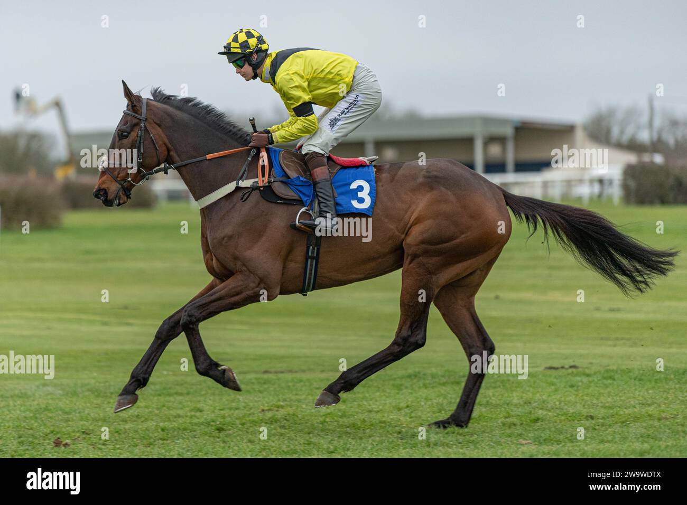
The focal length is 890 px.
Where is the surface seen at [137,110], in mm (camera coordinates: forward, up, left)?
(6172, 993, 1435)

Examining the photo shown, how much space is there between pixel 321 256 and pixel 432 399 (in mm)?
1697

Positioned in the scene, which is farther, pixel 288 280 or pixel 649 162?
pixel 649 162

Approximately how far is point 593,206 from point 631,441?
20653mm

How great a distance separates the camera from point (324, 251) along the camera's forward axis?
6.12m

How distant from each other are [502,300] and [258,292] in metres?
8.15

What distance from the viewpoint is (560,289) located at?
47.0ft

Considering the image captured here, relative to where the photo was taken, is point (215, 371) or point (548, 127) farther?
point (548, 127)

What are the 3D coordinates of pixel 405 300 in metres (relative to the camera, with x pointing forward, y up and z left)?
(6.10, -0.33, -0.43)

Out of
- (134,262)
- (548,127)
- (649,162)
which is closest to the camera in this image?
(134,262)

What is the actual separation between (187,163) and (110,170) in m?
0.53

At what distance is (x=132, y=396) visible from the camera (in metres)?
5.83

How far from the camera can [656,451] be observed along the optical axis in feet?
16.8

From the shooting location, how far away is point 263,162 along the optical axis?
244 inches

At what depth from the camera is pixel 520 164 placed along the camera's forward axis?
51.6 m

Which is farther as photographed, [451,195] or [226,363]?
[226,363]

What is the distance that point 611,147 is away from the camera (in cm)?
5381

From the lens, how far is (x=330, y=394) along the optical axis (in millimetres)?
5883

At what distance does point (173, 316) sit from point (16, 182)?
20.1m

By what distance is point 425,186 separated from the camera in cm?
619

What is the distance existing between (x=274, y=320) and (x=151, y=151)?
616 cm

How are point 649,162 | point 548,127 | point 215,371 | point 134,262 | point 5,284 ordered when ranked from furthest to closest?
point 548,127 > point 649,162 > point 134,262 > point 5,284 > point 215,371

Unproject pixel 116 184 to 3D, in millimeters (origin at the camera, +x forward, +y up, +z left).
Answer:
(6160, 476, 1579)
